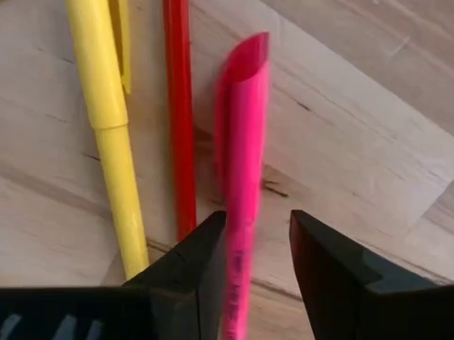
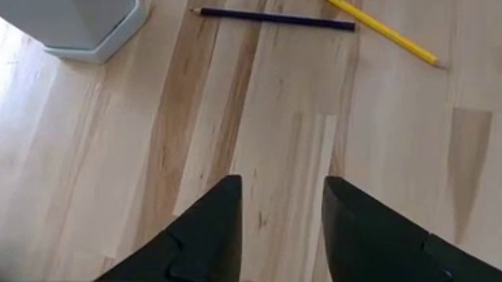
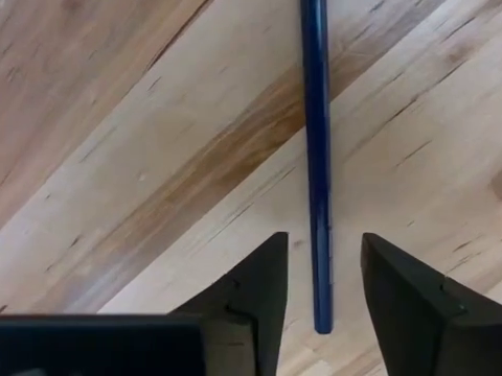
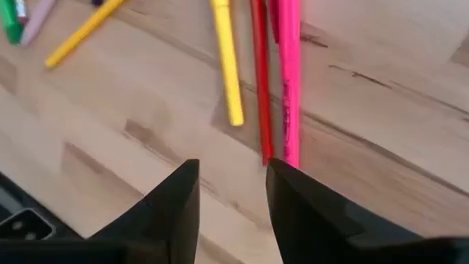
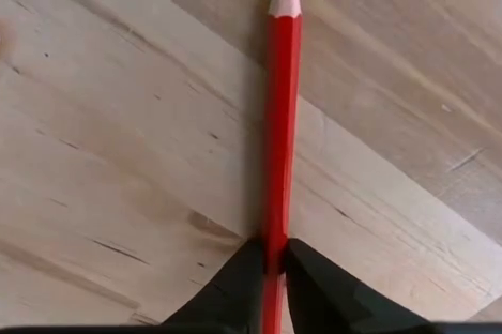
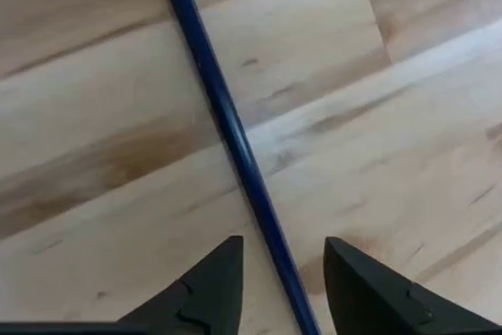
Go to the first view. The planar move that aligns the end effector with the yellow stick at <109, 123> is 0.05 m to the left and 0.04 m up.
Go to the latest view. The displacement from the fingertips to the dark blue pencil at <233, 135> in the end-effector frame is 0.02 m to the left, 0.03 m up and 0.03 m forward.
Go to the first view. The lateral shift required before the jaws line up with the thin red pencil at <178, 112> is 0.03 m to the left.
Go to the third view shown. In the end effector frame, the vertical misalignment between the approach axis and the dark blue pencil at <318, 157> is 0.03 m up.
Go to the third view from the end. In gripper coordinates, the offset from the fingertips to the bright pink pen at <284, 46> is 0.03 m to the right, 0.03 m up and 0.09 m forward.
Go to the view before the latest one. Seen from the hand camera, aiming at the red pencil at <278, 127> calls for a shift up.
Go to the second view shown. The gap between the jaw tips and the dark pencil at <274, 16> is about 0.36 m.
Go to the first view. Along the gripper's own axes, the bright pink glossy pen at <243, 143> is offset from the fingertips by 0.01 m to the left, 0.03 m up and 0.00 m forward.
